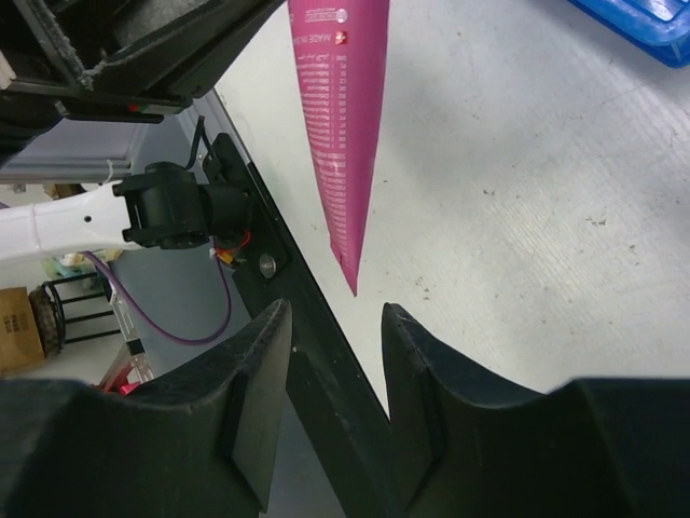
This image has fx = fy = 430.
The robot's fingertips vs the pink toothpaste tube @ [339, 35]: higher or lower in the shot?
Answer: Lower
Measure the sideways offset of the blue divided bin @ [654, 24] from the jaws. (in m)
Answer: right by 0.142
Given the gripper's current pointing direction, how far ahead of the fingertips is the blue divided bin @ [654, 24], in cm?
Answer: 11.8
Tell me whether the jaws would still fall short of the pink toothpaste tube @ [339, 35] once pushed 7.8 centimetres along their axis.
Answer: No
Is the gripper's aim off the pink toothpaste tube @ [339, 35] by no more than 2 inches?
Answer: No
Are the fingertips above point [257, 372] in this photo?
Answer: Yes
